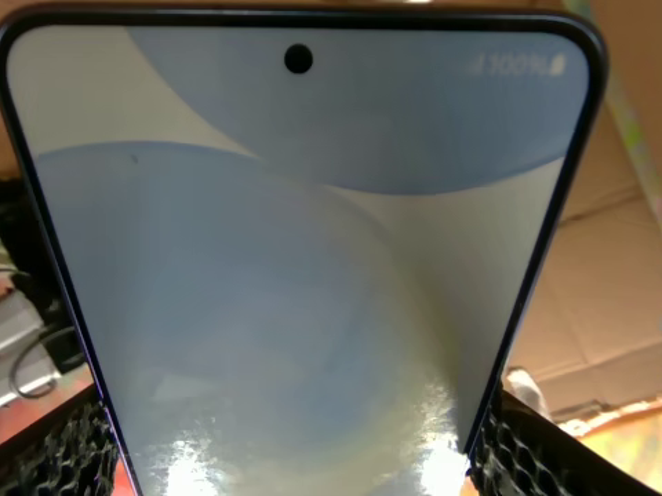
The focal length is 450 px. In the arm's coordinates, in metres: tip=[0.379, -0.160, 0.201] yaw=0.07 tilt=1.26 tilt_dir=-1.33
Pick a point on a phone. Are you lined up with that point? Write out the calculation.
Phone: at (298, 166)
Spot straight below the gripper: (300, 407)
Gap right in the image ≈ 0.022 m
Gap up in the image ≈ 0.031 m
Image right, in the arm's axes = (cos(yaw), sin(yaw)) = (cos(0.07), sin(0.07)) = (0.998, 0.070)
Image up, in the arm's axes = (-sin(yaw), cos(yaw)) = (-0.070, 0.998)
Move = gap right * image right + gap up * image up = 0.022 * (0.998, 0.070) + 0.031 * (-0.070, 0.998) = (0.020, 0.032) m
Target = tip + move = (0.379, -0.160) + (0.020, 0.032) = (0.399, -0.128) m
Length of the move = sqrt(0.020^2 + 0.032^2) = 0.038 m
Lined up (within 0.02 m)? 0.038 >= 0.02, so no
